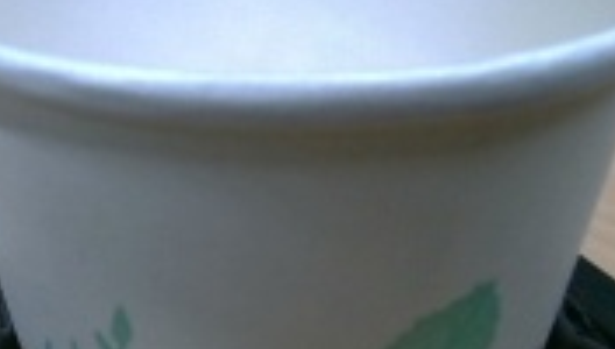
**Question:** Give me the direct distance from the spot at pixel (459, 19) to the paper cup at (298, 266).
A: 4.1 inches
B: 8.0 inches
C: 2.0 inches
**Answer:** C: 2.0 inches

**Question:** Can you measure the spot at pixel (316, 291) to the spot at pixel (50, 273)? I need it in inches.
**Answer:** 0.8 inches

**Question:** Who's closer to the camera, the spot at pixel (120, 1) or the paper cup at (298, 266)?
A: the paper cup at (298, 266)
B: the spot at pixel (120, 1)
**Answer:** A: the paper cup at (298, 266)

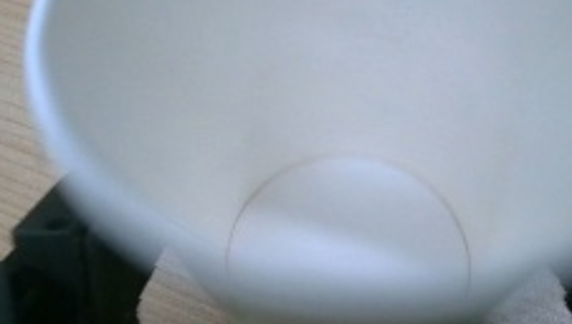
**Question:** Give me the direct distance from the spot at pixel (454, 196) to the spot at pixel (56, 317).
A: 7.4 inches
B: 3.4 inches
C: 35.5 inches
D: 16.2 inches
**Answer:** B: 3.4 inches

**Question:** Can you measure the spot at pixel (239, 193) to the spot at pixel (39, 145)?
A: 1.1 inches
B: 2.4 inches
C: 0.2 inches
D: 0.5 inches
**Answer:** B: 2.4 inches

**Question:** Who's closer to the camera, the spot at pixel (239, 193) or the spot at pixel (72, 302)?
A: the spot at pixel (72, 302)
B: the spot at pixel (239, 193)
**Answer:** A: the spot at pixel (72, 302)

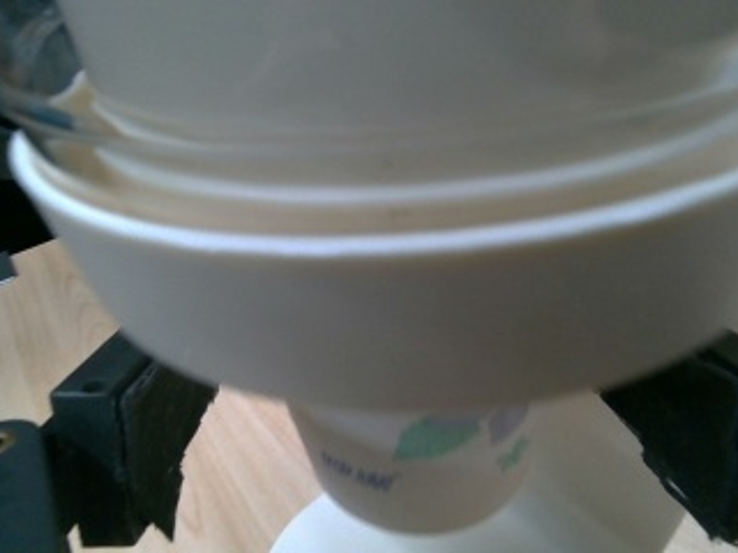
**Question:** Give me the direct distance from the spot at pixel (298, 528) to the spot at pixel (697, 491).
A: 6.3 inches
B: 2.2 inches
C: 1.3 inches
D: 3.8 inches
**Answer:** A: 6.3 inches

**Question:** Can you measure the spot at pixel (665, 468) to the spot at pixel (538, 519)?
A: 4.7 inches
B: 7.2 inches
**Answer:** A: 4.7 inches

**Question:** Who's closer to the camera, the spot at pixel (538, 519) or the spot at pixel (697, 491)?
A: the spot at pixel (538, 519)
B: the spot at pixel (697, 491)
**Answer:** B: the spot at pixel (697, 491)

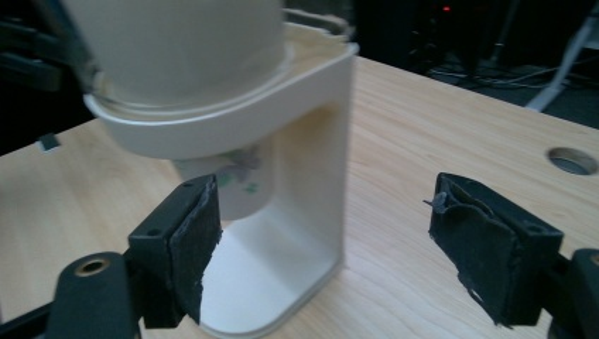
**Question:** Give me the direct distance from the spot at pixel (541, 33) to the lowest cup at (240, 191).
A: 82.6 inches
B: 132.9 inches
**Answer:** A: 82.6 inches

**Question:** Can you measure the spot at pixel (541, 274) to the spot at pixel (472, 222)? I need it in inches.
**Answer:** 0.7 inches

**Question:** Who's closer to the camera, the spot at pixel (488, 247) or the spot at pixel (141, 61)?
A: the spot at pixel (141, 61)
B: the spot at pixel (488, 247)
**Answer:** B: the spot at pixel (488, 247)

